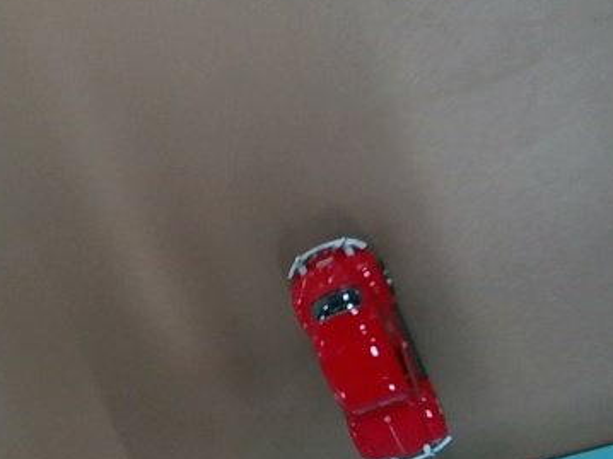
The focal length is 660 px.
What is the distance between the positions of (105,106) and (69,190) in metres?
0.047

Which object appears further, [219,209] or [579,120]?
[219,209]

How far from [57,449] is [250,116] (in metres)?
0.218

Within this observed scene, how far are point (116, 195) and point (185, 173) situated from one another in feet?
0.127

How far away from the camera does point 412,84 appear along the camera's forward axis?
12.15 inches

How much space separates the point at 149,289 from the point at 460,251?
0.158m

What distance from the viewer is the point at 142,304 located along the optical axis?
0.344 metres

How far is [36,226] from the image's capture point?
1.136 feet

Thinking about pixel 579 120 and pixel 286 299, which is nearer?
pixel 579 120

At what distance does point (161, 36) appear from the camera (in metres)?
0.322

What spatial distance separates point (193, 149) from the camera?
1.075 feet

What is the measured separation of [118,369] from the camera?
0.351 metres

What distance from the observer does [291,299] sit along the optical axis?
0.333 m

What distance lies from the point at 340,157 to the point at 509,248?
0.090m

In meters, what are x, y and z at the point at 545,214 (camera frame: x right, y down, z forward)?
(0.110, -0.007, 0.308)

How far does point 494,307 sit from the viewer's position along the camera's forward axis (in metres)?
0.318

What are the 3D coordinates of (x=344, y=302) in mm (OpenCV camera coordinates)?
(17, 33, 296)

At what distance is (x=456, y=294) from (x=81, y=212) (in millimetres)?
195

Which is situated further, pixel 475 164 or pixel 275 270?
pixel 275 270

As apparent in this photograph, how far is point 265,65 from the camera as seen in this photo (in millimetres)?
317

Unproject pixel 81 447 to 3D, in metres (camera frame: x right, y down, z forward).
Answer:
(-0.128, 0.124, 0.362)
